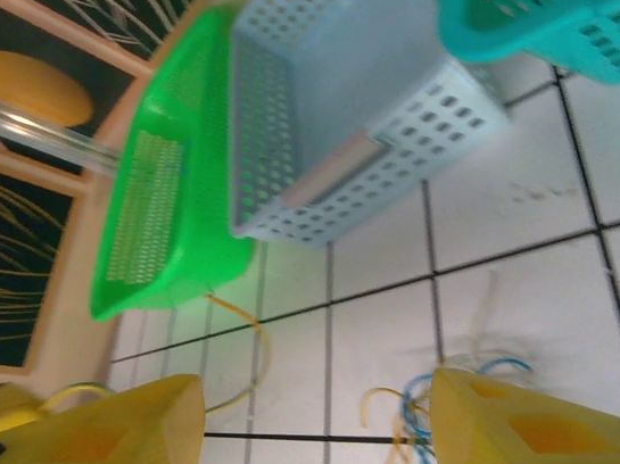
[request] How far does the camera sit from the spot at (204, 17) in millimetres?
[reply] About 567 mm
[request] Report the depth value at the spot at (315, 35). (Unit: millimetres)
[reply] About 508 mm
[request] Depth of the spot at (154, 298) from the viewer in millimetres?
[reply] About 487 mm
[request] Distance of the spot at (121, 50) from camera < 900 mm?
[reply] Yes
[request] What is the distance between the camera and the spot at (267, 151) in millimetres?
[reply] About 427 mm
[request] What is the direct line distance between the spot at (267, 151) and the spot at (154, 298) in millimetres?
[reply] About 206 mm
[request] What distance separates the spot at (121, 50) from the spot at (305, 26) in millimetres?
[reply] About 311 mm
